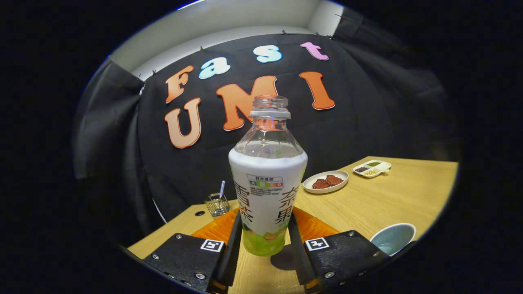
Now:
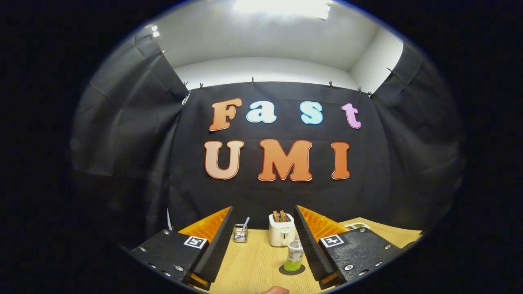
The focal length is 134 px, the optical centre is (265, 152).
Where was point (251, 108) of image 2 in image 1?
[202, 68]
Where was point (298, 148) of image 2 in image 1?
[261, 84]
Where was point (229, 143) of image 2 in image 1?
[185, 106]
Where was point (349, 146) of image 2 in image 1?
[322, 74]
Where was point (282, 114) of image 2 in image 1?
[236, 62]
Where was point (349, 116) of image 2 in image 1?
[311, 51]
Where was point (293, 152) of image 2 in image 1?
[256, 89]
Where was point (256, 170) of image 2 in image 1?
[220, 120]
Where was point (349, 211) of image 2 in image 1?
[353, 149]
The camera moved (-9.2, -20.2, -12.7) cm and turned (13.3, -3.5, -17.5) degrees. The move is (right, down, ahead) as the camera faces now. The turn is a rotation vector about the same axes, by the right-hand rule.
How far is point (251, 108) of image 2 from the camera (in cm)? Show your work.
In image 1: (202, 68)
Lens distortion: too large to triangulate
Depth by eye: about 95.6 cm
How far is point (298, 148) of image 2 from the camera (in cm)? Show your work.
In image 1: (261, 84)
Lens distortion: too large to triangulate
Depth by eye: about 82.2 cm
